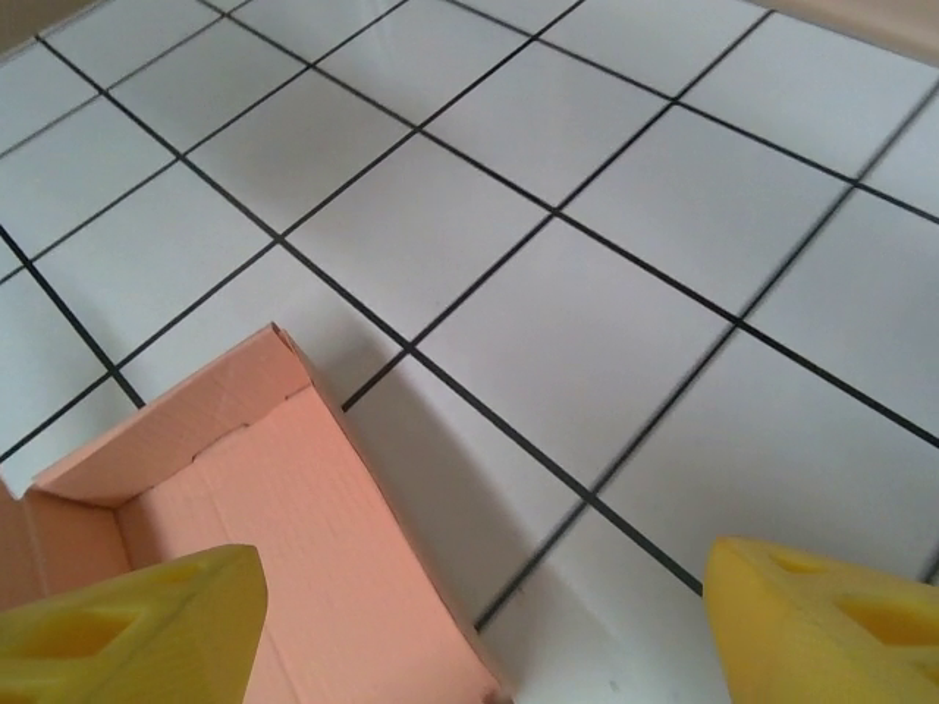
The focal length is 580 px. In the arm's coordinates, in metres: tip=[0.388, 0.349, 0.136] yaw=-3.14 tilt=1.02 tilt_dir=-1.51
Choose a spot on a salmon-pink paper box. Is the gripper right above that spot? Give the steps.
Salmon-pink paper box: at (239, 458)
Spot straight below the gripper: (514, 648)
Error right in the image ≈ -0.110 m
Error up in the image ≈ 0.072 m
Image right, in the arm's axes = (cos(yaw), sin(yaw)) = (cos(-3.14), sin(-3.14)) = (-1.000, -0.002)
Image up, in the arm's axes = (-sin(yaw), cos(yaw)) = (0.002, -1.000)
Move = error right * image right + error up * image up = -0.110 * (-1.000, -0.002) + 0.072 * (0.002, -1.000) = (0.110, -0.072) m
New position = tip + move = (0.388, 0.349) + (0.110, -0.072) = (0.498, 0.277) m
Distance to move = sqrt(0.110^2 + (-0.072)^2) = 0.131 m
Lined up (within 0.02 m)? 0.131 >= 0.02, so no
